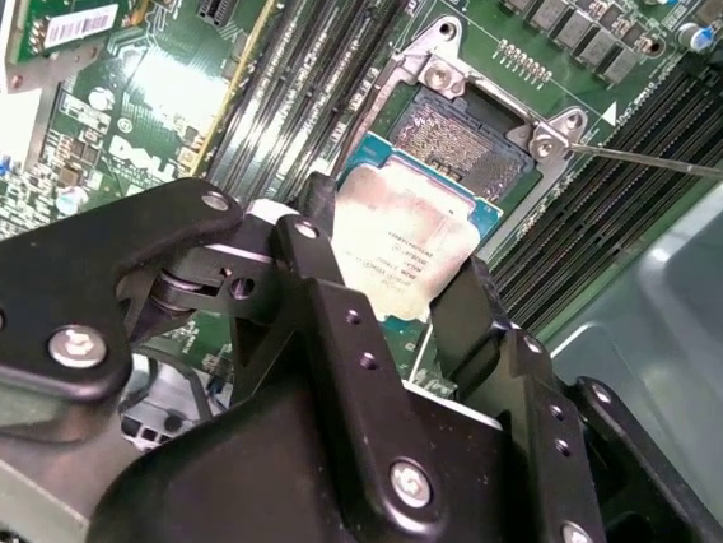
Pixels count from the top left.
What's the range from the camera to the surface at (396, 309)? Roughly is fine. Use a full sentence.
The distance between the lens and the surface at (396, 309) is 16 cm.
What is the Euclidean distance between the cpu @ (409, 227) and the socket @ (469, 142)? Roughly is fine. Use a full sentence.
As the crow flies, the cpu @ (409, 227) to the socket @ (469, 142) is 6 cm.
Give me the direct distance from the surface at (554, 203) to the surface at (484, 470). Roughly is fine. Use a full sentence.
The real-world distance between the surface at (554, 203) and the surface at (484, 470) is approximately 14 cm.
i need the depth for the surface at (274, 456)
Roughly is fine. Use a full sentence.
Measured from the camera, the surface at (274, 456) is 6 cm away.
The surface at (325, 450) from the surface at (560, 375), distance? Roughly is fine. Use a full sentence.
The distance of the surface at (325, 450) from the surface at (560, 375) is about 18 cm.
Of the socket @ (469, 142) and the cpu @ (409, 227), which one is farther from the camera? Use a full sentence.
Of the cpu @ (409, 227) and the socket @ (469, 142), the camera is farther from the socket.
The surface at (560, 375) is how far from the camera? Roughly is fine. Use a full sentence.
The picture puts the surface at (560, 375) at a depth of 23 cm.
